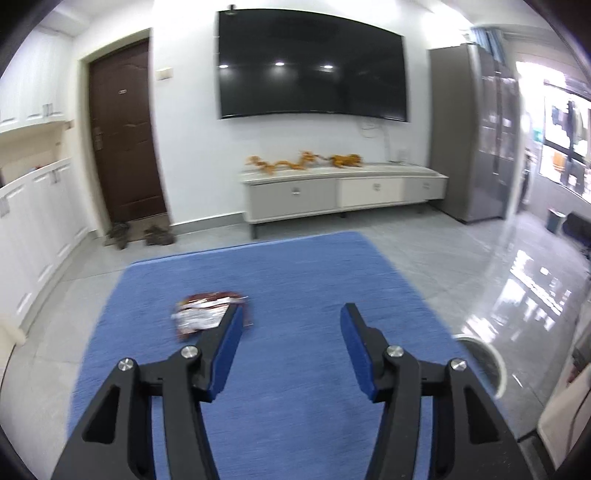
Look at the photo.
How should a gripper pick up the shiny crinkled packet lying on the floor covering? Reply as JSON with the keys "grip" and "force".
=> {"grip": "pinch it from opposite sides", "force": "gentle, to avoid crushing or tearing it"}
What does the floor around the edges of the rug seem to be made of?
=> It seems to be made of glossy, polished tiles.
Is it the blue rug seen at x=281, y=281 or the large dark television seen at x=312, y=65 that's farther from the camera?
=> The large dark television
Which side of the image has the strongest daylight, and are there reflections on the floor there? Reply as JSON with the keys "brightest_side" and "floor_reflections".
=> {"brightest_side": "right", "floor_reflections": true}
How far into the scene is pixel x=125, y=260, counting from the camera? No need to be exact.
=> About 1.4 meters
